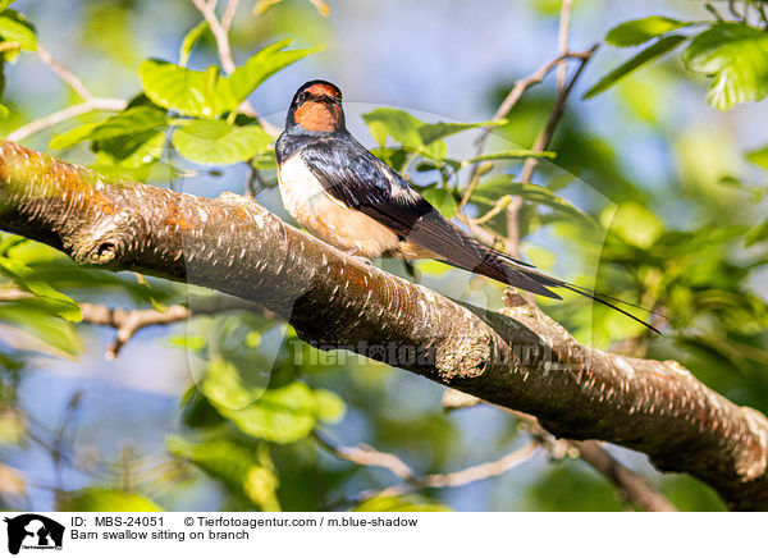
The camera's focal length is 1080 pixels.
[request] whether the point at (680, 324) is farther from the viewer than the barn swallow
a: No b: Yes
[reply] b
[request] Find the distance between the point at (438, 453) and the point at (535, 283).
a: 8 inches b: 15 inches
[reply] a
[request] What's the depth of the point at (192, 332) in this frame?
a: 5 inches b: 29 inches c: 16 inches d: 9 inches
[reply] c
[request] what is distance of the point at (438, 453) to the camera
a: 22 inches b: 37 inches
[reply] a
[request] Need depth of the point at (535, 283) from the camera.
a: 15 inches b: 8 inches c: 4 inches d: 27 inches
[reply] a
